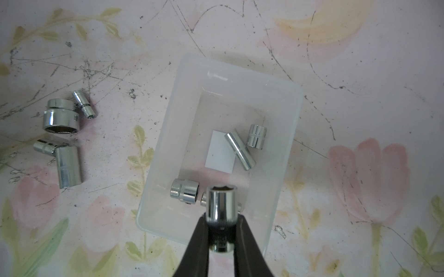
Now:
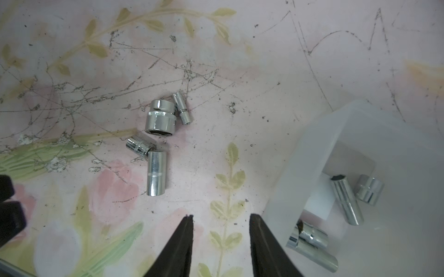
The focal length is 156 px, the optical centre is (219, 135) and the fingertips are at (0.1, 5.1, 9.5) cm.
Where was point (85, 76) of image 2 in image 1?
out of view
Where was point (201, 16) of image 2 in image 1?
[91, 19]
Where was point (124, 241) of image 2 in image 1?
[52, 240]
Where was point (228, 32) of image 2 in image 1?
[117, 28]
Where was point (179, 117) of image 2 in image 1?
[82, 112]
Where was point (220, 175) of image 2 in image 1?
[132, 157]
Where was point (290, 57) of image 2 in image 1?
[176, 38]
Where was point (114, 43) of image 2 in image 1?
[14, 60]
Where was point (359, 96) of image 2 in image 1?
[241, 59]
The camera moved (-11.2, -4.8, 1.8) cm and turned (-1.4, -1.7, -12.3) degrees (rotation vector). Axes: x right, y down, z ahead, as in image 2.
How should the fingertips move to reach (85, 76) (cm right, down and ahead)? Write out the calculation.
In image 1: out of view, so can't triangulate
Estimated depth ≈ 19.6 cm
Right of the camera ≈ -17.0 cm
Down from the camera ≈ -7.0 cm
From the fingertips = (right, down, depth) - fingertips = (-17.0, -7.0, 19.6) - (0.1, 5.1, 9.5) = (-17.1, -12.1, 10.1) cm
Is that point where the fingertips would close? no
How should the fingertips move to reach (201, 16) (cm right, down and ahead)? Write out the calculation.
In image 1: (91, 19)
Lens distortion: small
Without the rotation = (91, 19) rotated by (1.4, 1.7, 12.3) degrees = (124, -9)
Disparity in x = 124 - 201 = -77 px
Pixels from centre = 124 - 219 = -95 px
Depth = (focal length * move right - pixels from centre * move ahead) / disparity = (156 * (-11.2) - (-95) * 1.8) / (-77) = (-1747.2 - (-171)) / (-77) = -1576.2 / (-77) = 20.5 cm
Right of the camera ≈ -2.3 cm
Down from the camera ≈ -14.6 cm
From the fingertips = (right, down, depth) - fingertips = (-2.3, -14.6, 20.5) - (0.1, 5.1, 9.5) = (-2.4, -19.7, 11.0) cm
Is that point where the fingertips would close? no
